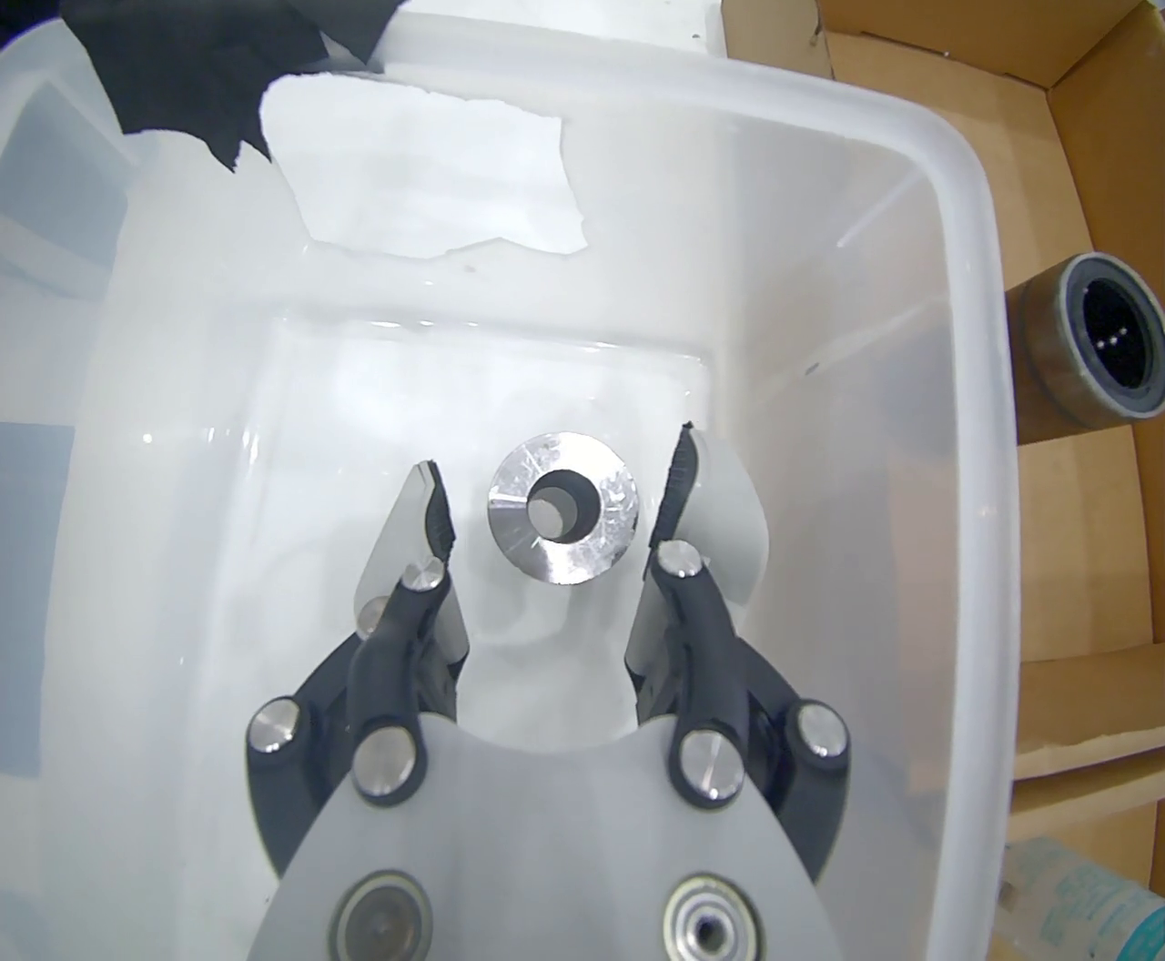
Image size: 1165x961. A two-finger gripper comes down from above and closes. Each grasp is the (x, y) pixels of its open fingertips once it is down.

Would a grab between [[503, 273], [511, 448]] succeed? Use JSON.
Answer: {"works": false, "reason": "finger_hits_object"}

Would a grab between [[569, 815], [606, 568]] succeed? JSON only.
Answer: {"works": false, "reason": "finger_hits_object"}

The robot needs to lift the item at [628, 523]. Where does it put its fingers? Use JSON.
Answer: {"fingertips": [[527, 419], [582, 602]]}

